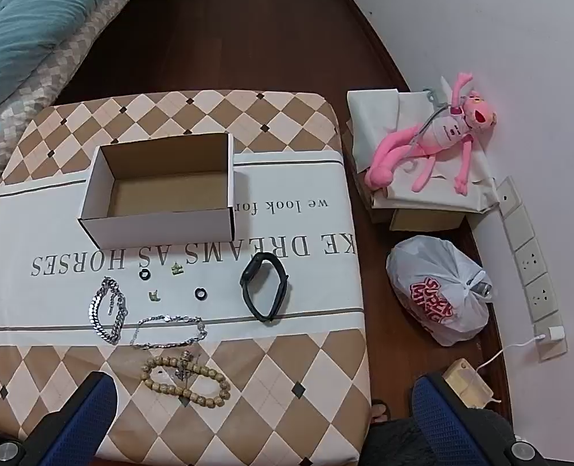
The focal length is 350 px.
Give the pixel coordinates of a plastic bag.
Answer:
(440, 296)

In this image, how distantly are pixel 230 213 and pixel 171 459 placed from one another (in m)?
0.275

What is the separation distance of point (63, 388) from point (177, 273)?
0.649ft

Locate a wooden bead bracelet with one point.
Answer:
(186, 379)

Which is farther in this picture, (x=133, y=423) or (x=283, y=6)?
(x=283, y=6)

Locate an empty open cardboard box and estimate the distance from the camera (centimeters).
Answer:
(165, 188), 46.7 centimeters

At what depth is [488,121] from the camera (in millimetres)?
759

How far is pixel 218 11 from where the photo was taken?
1723mm

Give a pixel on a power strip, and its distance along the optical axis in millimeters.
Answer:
(530, 262), 686 millimeters

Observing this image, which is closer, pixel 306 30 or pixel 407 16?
pixel 407 16

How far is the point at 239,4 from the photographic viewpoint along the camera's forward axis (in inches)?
70.70

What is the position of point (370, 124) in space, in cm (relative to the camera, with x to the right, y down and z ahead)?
(23.7, -31.0, 94.9)

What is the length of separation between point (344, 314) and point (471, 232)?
0.727m

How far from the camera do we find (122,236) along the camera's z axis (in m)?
0.392

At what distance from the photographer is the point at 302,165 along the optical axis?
0.512 meters

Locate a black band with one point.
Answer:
(264,286)

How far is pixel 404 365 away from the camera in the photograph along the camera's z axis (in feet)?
2.679

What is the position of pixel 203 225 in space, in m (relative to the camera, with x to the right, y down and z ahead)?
(-0.095, -0.009, 0.397)

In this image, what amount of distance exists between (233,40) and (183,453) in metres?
1.700

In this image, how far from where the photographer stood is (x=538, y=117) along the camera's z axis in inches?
24.56

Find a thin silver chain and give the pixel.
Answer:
(168, 331)

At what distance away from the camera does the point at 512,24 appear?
0.631 meters

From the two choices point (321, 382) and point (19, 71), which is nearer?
point (321, 382)
